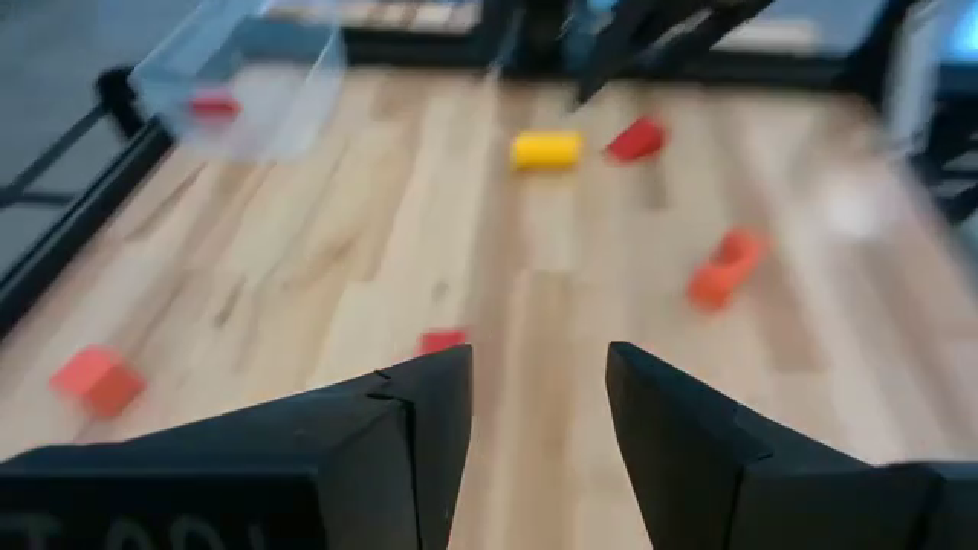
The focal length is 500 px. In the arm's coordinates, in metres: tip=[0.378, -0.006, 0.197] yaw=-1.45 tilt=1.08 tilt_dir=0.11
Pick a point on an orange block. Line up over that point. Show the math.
Orange block: at (97, 379)
Spot straight below the gripper: below the image
Gap right in the image ≈ -0.247 m
Gap up in the image ≈ 0.095 m
Image right, in the arm's axes = (cos(yaw), sin(yaw)) = (cos(-1.45), sin(-1.45)) = (0.121, -0.993)
Image up, in the arm's axes = (-sin(yaw), cos(yaw)) = (0.993, 0.121)
Move = gap right × image right + gap up × image up = -0.247 × (0.121, -0.993) + 0.095 × (0.993, 0.121) = (0.064, 0.257) m
Target = tip + move = (0.378, -0.006) + (0.064, 0.257) = (0.442, 0.251) m
Distance to move = √(0.064² + 0.257²) = 0.265 m
Already lined up (within 0.02 m)? 0.265 ≥ 0.02, so no
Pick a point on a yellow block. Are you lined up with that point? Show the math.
Yellow block: at (544, 150)
Spot straight below the gripper: below the image
Gap right in the image ≈ 0.040 m
Gap up in the image ≈ 0.340 m
Image right, in the arm's axes = (cos(yaw), sin(yaw)) = (cos(-1.45), sin(-1.45)) = (0.121, -0.993)
Image up, in the arm's axes = (-sin(yaw), cos(yaw)) = (0.993, 0.121)
Move = gap right × image right + gap up × image up = 0.040 × (0.121, -0.993) + 0.340 × (0.993, 0.121) = (0.342, 0.001) m
Target = tip + move = (0.378, -0.006) + (0.342, 0.001) = (0.720, -0.005) m
Distance to move = √(0.342² + 0.001²) = 0.342 m
Lined up (within 0.02 m)? 0.342 ≥ 0.02, so no
